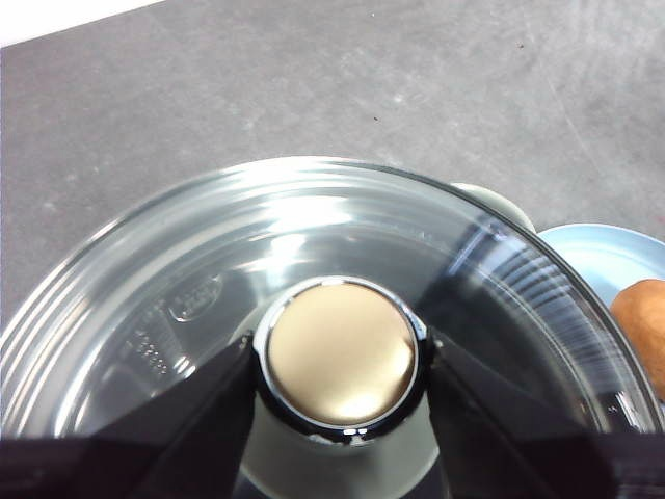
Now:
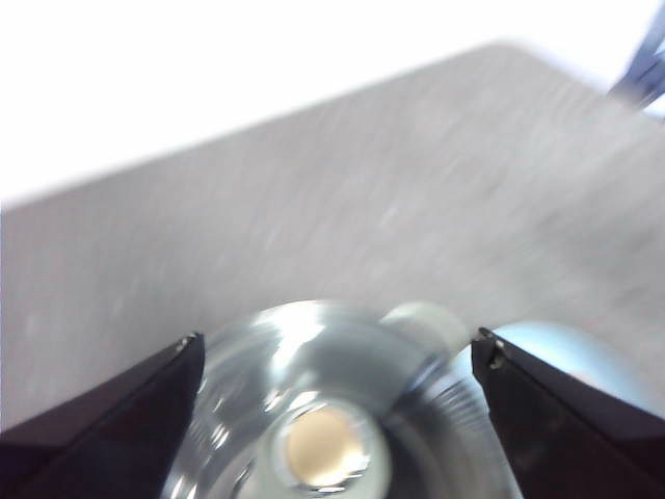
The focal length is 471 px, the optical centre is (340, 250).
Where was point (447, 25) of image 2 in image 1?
out of view
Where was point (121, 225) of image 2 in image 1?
[56, 114]
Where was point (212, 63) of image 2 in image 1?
out of view
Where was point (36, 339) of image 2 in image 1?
out of view
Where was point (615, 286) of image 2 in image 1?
out of view
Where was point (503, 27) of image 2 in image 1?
out of view
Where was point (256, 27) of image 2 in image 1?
out of view
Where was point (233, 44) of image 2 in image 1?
out of view
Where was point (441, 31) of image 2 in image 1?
out of view
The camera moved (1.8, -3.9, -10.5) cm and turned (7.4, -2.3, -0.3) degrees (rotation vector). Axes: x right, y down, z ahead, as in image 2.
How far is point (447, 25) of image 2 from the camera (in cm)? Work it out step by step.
In image 1: out of view, so can't triangulate
Depth by eye ≈ 88.6 cm
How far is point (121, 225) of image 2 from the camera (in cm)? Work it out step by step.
In image 1: (56, 114)
Lens distortion: small
Without the rotation = (56, 114) rotated by (-7.4, 2.3, 0.3) degrees = (89, 179)
Disparity in y = 179 - 225 = -46 px
Pixels from centre = 179 - 250 = -71 px
Depth = (focal length × move down - pixels from centre × move ahead) / disparity = (471 × (-3.9) - (-71) × (-10.5)) / (-46) = (-1836.9 - 745.5) / (-46) = -2582.4 / (-46) = 56.1 cm
